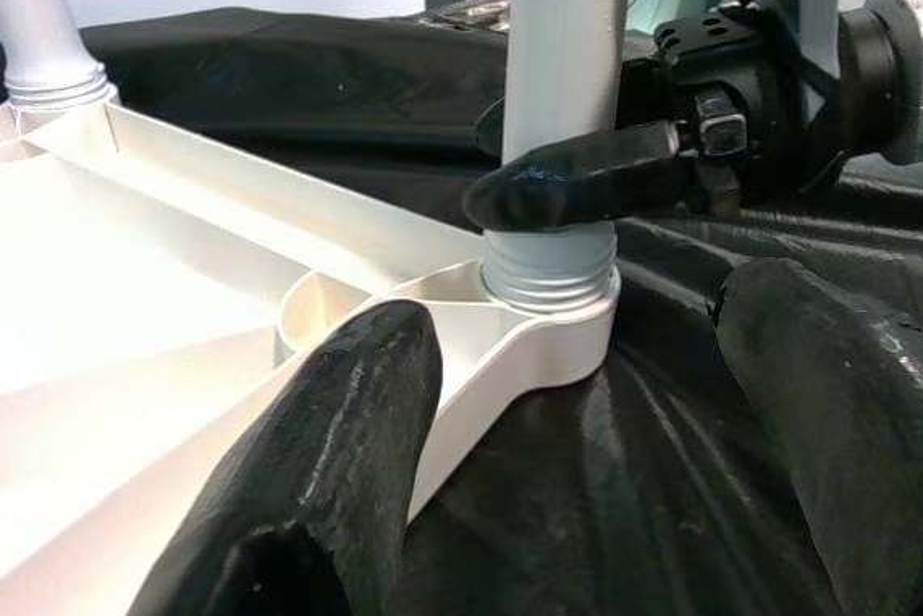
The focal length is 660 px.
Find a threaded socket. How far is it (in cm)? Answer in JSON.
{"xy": [550, 277], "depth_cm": 21.4}
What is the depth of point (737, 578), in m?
0.174
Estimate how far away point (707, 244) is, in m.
0.310
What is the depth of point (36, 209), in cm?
28.7
